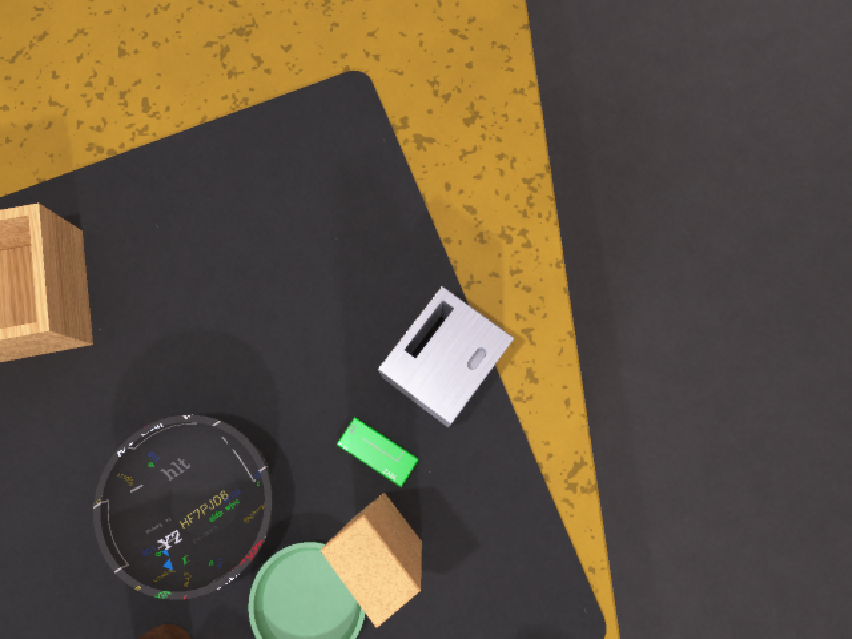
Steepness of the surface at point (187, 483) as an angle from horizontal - 0 deg
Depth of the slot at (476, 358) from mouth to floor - 0.011 meters
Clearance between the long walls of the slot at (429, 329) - 0.009 meters
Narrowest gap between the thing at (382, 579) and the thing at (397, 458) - 0.009 meters
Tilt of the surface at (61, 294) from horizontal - 90 deg
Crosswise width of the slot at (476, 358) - 0.007 meters
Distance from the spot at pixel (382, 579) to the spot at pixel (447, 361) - 0.152 meters
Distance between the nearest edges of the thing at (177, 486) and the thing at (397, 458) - 0.048 meters
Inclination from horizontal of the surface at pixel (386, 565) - 0 deg
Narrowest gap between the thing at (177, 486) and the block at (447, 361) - 0.089 meters
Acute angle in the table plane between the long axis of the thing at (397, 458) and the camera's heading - 58 deg
